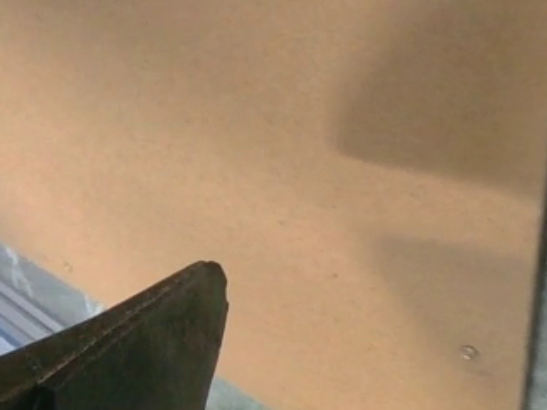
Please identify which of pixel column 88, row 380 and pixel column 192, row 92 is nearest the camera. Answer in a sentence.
Between pixel column 88, row 380 and pixel column 192, row 92, the one that comes first in depth is pixel column 88, row 380.

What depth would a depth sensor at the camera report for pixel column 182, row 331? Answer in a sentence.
The camera depth at pixel column 182, row 331 is 5 inches.

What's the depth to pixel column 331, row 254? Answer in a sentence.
Along the camera's viewing axis, pixel column 331, row 254 is 8 inches out.

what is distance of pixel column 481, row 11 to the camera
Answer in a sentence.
Pixel column 481, row 11 appears at a camera distance of 5 inches.

